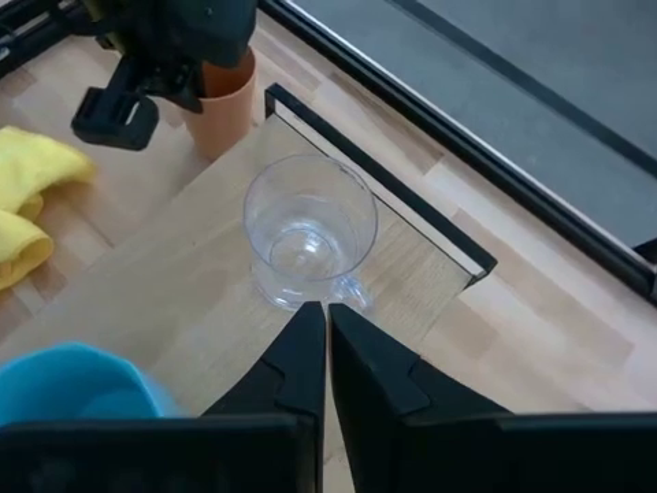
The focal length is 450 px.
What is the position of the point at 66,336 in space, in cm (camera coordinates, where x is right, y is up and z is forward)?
(-16.9, -5.8, 27.6)

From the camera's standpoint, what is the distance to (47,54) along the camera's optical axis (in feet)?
1.732

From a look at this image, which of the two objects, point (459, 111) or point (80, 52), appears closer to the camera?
point (80, 52)

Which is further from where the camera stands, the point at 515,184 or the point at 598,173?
the point at 598,173

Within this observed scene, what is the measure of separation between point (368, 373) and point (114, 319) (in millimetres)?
257

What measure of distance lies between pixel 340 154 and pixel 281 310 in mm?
119

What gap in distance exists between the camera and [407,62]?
177.9cm

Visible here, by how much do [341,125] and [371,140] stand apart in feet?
0.135

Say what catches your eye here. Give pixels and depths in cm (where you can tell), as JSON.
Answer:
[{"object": "clear glass mug", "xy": [308, 233]}, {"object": "blue mug", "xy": [51, 399], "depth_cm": 21.5}]

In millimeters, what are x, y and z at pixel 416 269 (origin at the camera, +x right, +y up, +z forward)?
(62, -16, 324)

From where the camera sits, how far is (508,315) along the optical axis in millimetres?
480

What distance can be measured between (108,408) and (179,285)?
0.285 feet

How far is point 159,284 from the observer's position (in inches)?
11.65

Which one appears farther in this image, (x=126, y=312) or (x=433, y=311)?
(x=433, y=311)

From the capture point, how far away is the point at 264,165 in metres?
0.338

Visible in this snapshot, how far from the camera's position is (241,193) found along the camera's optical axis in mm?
328

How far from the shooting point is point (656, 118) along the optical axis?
1.832 meters

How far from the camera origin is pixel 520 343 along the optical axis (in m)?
0.470
